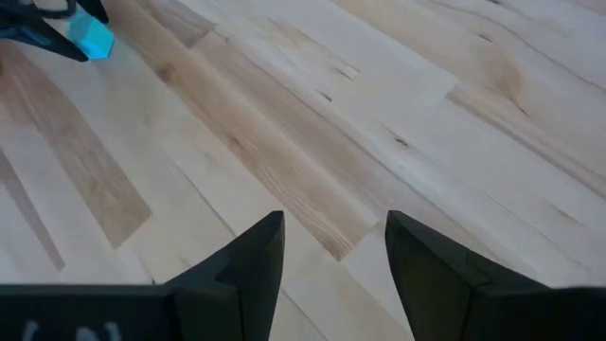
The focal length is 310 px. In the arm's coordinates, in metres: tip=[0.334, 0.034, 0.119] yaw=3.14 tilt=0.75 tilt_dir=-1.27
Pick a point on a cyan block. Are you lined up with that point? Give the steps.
Cyan block: at (89, 34)
Going straight down, the gripper lands at: (368, 255)
Error right in the image ~ -0.279 m
Error up in the image ~ 0.236 m
Image right, in the arm's axes = (cos(yaw), sin(yaw)) = (cos(3.14), sin(3.14)) = (-1.000, 0.002)
Image up, in the arm's axes = (-sin(yaw), cos(yaw)) = (-0.002, -1.000)
Move = error right * image right + error up * image up = -0.279 * (-1.000, 0.002) + 0.236 * (-0.002, -1.000) = (0.279, -0.237) m
Target = tip + move = (0.334, 0.034) + (0.279, -0.237) = (0.613, -0.203) m
Distance to move = sqrt(0.279**2 + (-0.237)**2) = 0.366 m
Lined up (within 0.02 m)? 0.366 >= 0.02, so no
